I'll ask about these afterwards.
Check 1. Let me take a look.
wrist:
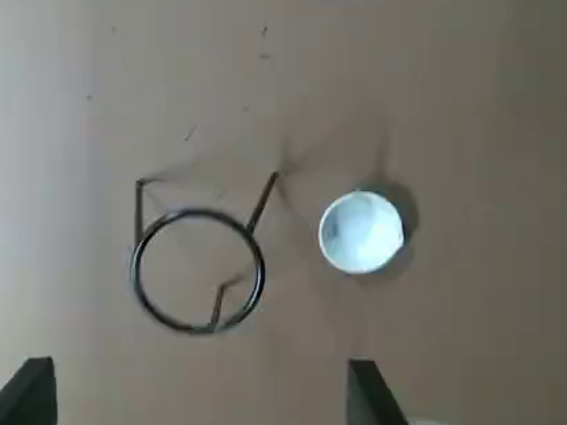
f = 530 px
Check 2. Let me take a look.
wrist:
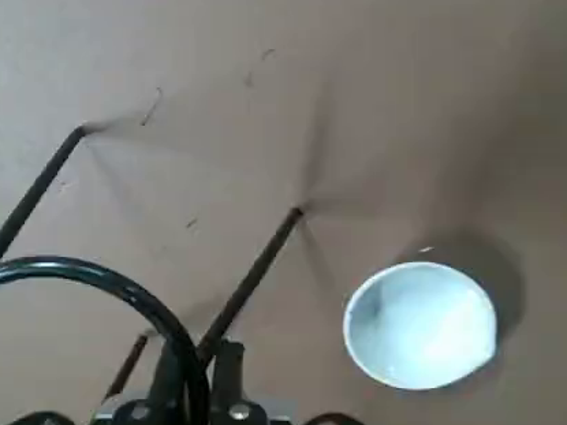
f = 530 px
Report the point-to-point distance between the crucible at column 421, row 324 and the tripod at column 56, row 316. 19.0 cm.
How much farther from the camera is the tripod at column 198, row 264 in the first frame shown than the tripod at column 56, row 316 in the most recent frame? 16.4 cm.
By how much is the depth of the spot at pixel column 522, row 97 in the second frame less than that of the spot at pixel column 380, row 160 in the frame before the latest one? 20.5 cm.
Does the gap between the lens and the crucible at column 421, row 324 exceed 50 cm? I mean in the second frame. No.
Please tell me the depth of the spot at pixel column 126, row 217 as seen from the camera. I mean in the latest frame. 25.9 cm.
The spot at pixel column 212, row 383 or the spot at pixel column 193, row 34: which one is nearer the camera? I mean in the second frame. The spot at pixel column 212, row 383.
